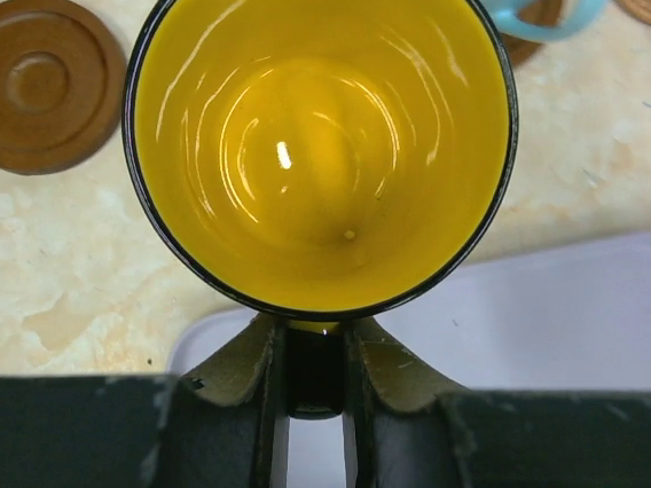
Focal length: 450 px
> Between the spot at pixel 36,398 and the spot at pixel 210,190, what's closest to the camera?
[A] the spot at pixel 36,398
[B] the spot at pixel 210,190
A
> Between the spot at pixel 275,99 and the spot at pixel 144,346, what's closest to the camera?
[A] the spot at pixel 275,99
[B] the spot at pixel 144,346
A
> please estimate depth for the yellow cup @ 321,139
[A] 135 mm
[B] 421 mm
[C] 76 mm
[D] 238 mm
A
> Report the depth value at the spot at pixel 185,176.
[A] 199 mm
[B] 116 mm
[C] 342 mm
B
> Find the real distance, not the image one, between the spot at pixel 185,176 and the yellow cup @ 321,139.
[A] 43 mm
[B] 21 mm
A
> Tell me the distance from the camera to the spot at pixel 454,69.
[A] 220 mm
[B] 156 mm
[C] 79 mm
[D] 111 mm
D
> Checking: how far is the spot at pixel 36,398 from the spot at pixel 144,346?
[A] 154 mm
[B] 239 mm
B
